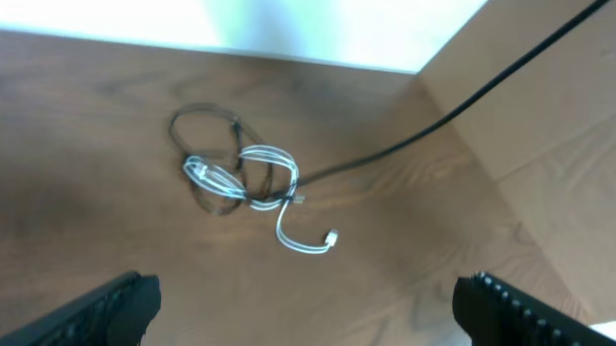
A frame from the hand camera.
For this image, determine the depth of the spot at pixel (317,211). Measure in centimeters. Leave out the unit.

52.3

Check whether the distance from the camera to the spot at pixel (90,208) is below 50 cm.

Yep

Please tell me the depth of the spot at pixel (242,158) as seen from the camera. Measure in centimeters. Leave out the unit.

49.9

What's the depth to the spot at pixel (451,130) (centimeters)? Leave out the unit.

97.4

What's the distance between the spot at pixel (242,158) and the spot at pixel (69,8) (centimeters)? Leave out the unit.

29.5

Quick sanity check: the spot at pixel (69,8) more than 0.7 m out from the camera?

Nope

